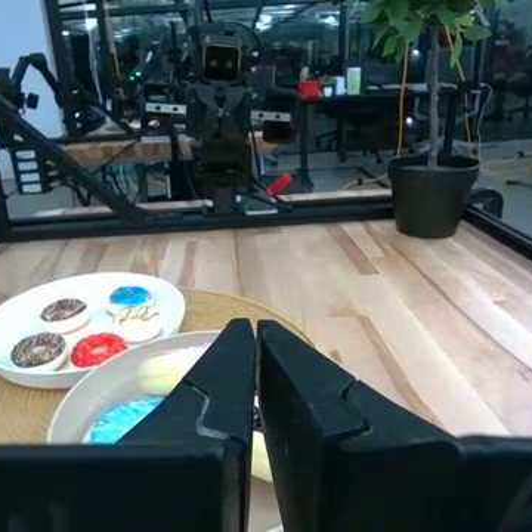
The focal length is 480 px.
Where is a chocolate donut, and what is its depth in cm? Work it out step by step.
Location: (39, 349)
Endpoints: (10, 357), (64, 342)
Apparent span = √((64 − 10)² + (357 − 342)²) = 56 px
Real span ≈ 4.6 cm
Distance = focal length × real span / apparent span = 480 × 4.6 / 56 = 39.4 cm
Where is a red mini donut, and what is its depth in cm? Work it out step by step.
Location: (102, 346)
Endpoints: (71, 357), (123, 340)
Apparent span = √((123 − 71)² + (357 − 340)²) = 55 px
Real span ≈ 4.5 cm
Distance = focal length × real span / apparent span = 480 × 4.5 / 55 = 39.3 cm
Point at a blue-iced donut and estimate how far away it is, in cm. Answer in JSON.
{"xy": [121, 415], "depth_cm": 29.7}
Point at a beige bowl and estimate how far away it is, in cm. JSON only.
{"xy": [108, 386], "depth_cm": 35.2}
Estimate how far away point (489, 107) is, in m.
4.102
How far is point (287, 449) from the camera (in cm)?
7.9
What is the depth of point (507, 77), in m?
4.031
